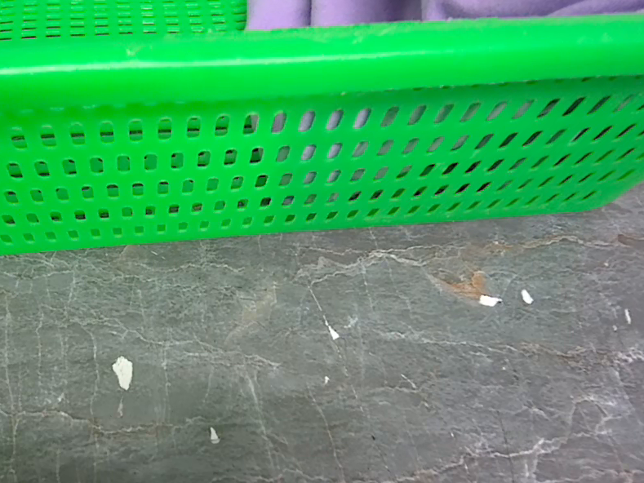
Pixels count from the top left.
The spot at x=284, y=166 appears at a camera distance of 16 centimetres.
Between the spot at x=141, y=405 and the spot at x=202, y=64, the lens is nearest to the spot at x=202, y=64.
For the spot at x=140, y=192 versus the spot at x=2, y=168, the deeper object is the spot at x=140, y=192.
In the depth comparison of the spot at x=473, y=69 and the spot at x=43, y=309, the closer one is the spot at x=473, y=69.
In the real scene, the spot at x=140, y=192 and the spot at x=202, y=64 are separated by 6 centimetres, point to point.
